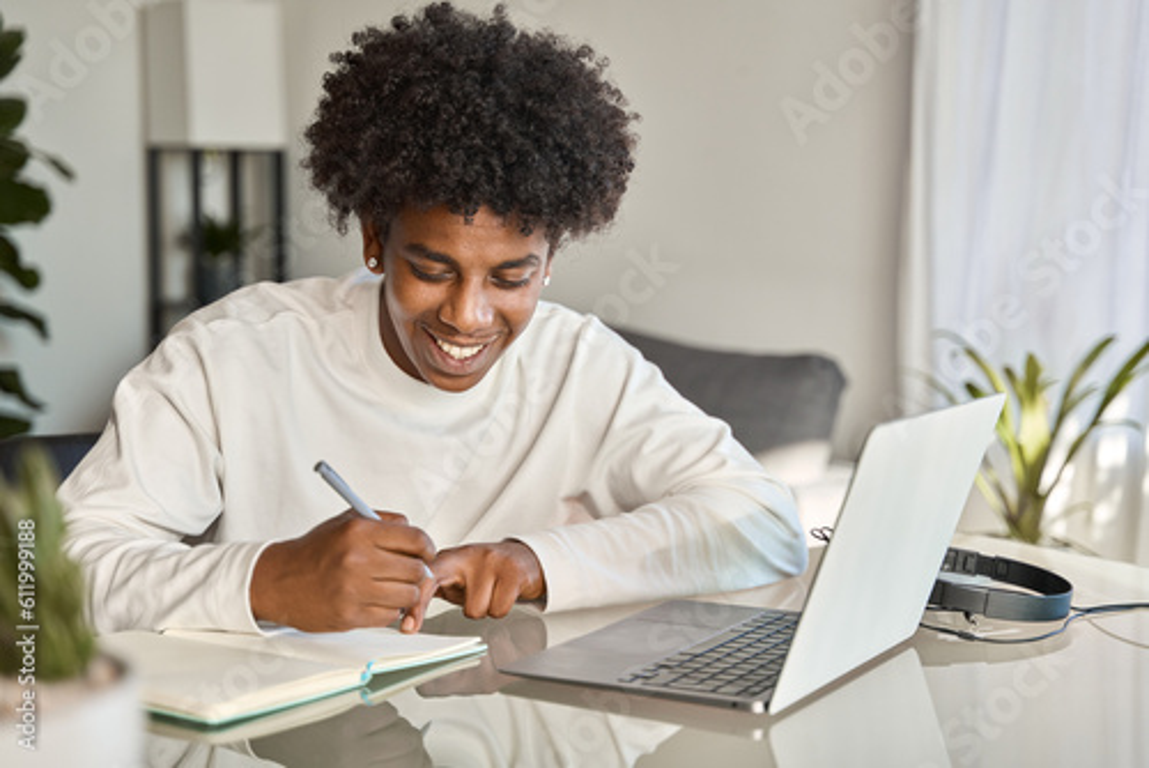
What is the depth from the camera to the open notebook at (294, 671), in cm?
108.1
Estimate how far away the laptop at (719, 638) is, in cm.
110.6
